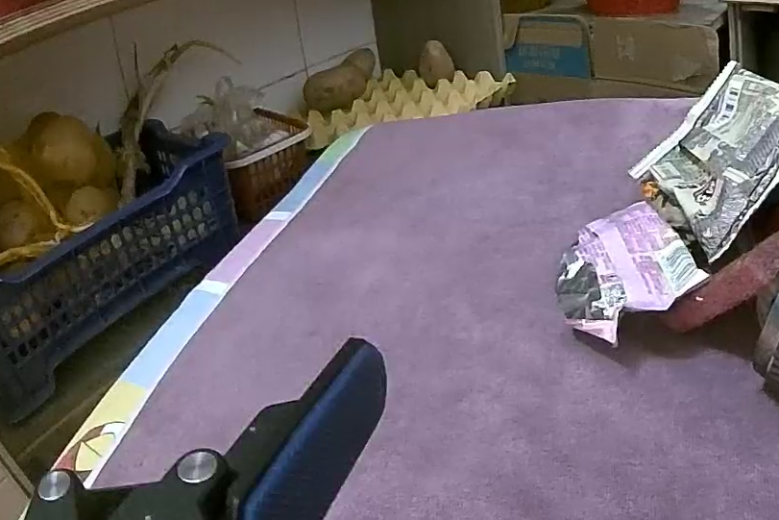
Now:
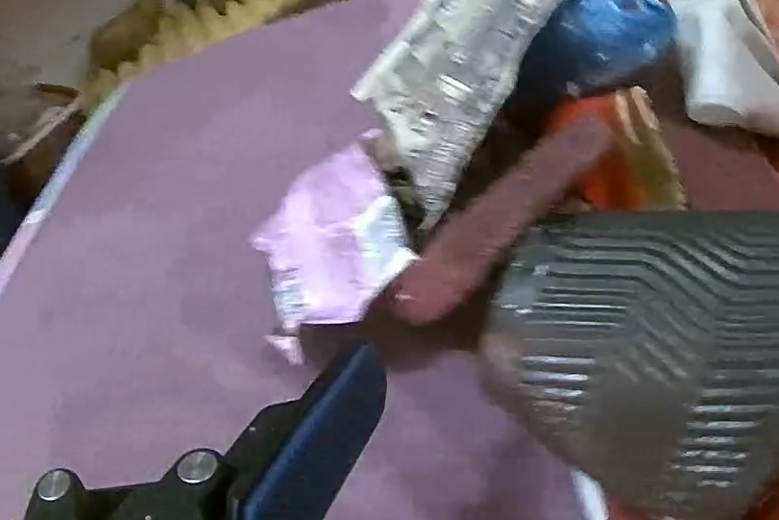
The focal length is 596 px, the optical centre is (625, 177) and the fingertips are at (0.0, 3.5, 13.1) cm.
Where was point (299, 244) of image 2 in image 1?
[616, 261]
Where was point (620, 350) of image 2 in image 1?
out of view
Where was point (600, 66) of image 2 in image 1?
out of view
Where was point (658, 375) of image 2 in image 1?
out of view
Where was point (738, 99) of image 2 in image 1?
out of view
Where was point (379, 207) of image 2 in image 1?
[674, 246]
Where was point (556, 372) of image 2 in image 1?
out of view
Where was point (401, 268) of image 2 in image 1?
[697, 282]
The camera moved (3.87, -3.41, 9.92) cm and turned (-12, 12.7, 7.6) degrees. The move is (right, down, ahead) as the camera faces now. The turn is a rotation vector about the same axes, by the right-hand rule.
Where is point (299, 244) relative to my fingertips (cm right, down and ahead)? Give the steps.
Match in image 1: (616, 261)
Lens distortion: too large to triangulate
Depth ≈ 16.5 cm
Right of the camera ≈ -10.2 cm
Down from the camera ≈ 2.1 cm
Offset = (right, down, depth) − fingertips = (-10.2, 2.1, 16.5) − (0.0, 3.5, 13.1) = (-10.2, -1.4, 3.4) cm
If I closed now, would that point be between the fingertips? no
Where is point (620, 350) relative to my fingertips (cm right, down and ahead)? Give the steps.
Match in image 1: out of view, so can't triangulate
Depth ≈ 12.1 cm
Right of the camera = (x − centre x) × depth ÷ focal length = (620 − 625) × 12.1 ÷ 596 = -0.1 cm
Down from the camera = (y − centre y) × depth ÷ focal length = (350 − 177) × 12.1 ÷ 596 = 3.5 cm
Offset = (right, down, depth) − fingertips = (-0.1, 3.5, 12.1) − (0.0, 3.5, 13.1) = (-0.1, 0.0, -1.0) cm
If I closed now, would that point be between the fingertips? yes
